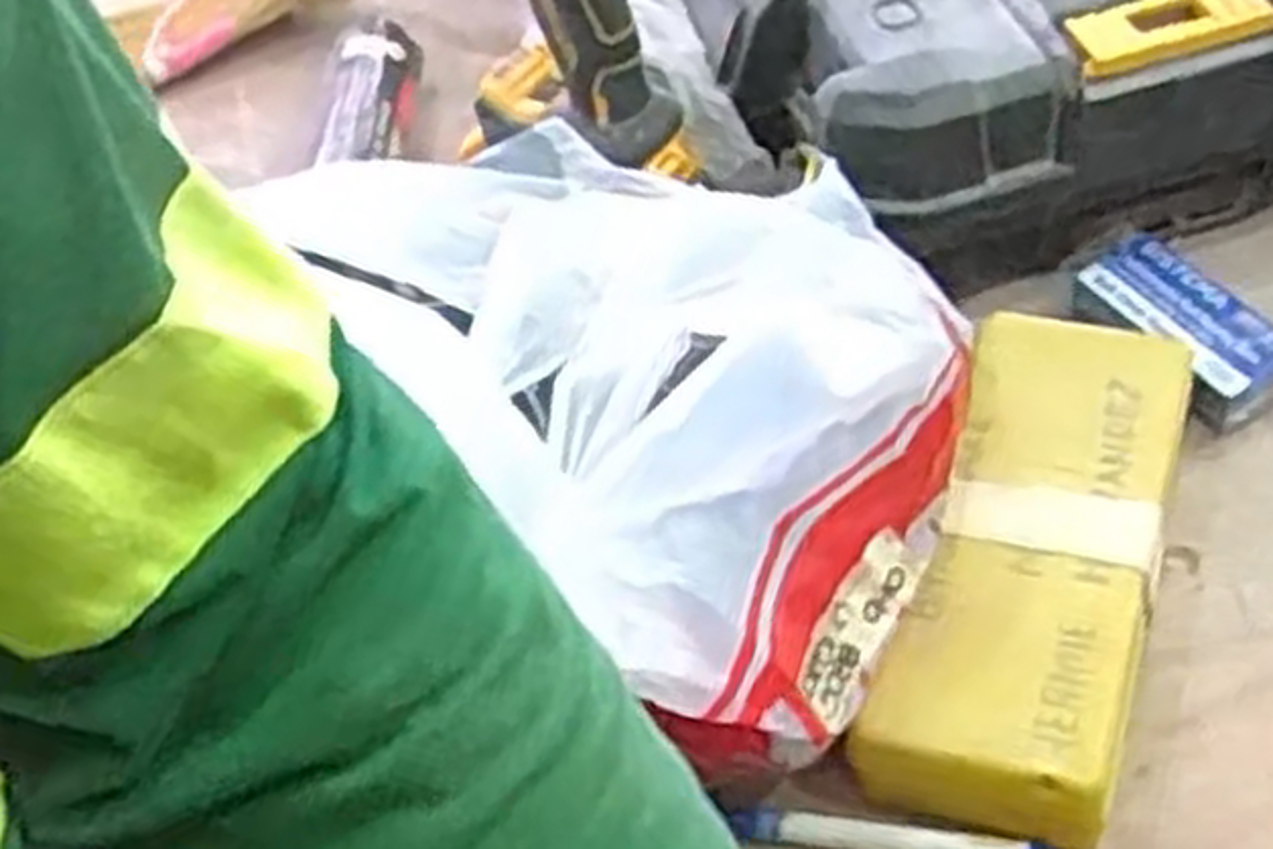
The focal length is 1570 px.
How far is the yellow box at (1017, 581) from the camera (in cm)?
60.7
